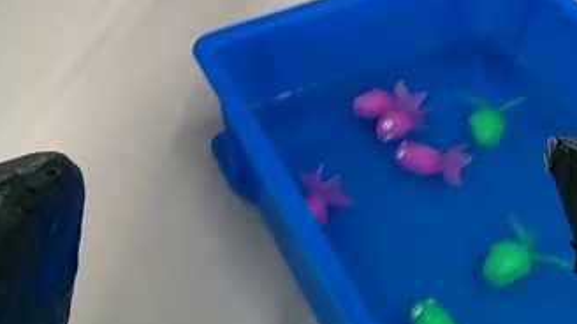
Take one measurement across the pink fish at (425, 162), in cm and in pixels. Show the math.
True size: about 3.6 cm
Edges: (398, 162), (468, 164)
Size in the image = sqrt((468 - 398)^2 + (164 - 162)^2) = 70 px
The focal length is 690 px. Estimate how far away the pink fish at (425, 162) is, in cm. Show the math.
Depth = focal length * true size / size in the image = 690 * 3.6 / 70 = 35.5 cm
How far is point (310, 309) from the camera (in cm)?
31.0
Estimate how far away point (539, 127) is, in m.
0.363
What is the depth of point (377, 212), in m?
0.335
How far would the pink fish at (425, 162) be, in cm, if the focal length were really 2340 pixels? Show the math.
Depth = focal length * true size / size in the image = 2340 * 3.6 / 70 = 120.3 cm
